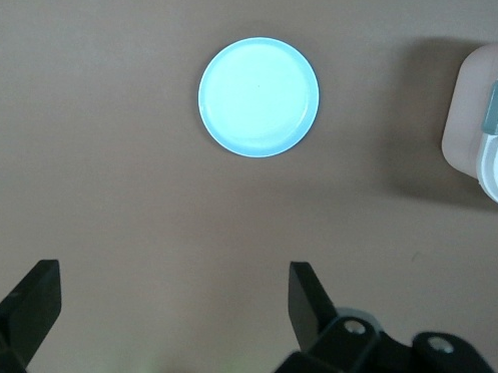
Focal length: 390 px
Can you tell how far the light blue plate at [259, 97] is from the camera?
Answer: 61.6 cm
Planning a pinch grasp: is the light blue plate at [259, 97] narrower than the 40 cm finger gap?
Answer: yep
